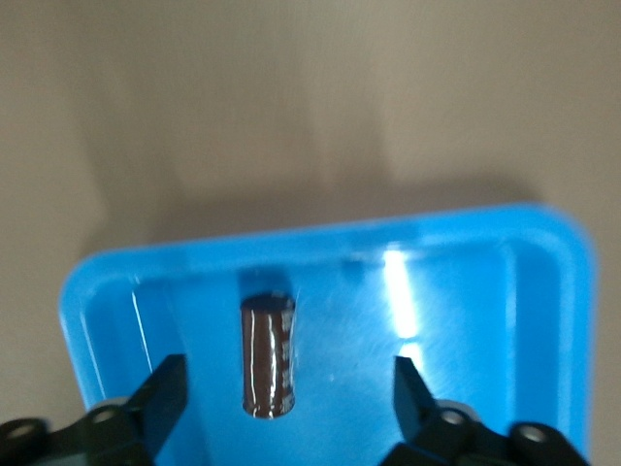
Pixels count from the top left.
Checking: how far is the dark capacitor at (266, 354) from my camera right now?
a. 4 inches
b. 7 inches
c. 14 inches
d. 2 inches
Answer: b
Say the depth of the tray floor at (486, 320).
a. 8 inches
b. 1 inch
c. 3 inches
d. 5 inches
Answer: a
The point at (214, 166) and the tray floor at (486, 320): distance?
a. 7 inches
b. 14 inches
Answer: a
How far does the camera sit from the point at (238, 128)?
a. 2 inches
b. 14 inches
c. 8 inches
d. 4 inches
Answer: c
Distance of the point at (449, 109) from the lens?
a. 12 inches
b. 19 inches
c. 7 inches
Answer: c
Estimate how far from the lens the point at (97, 49) is.
a. 11 inches
b. 7 inches
c. 5 inches
d. 17 inches
Answer: b
Has the point at (175, 250) got more than 5 inches of space between it and the camera?
a. Yes
b. No
Answer: a
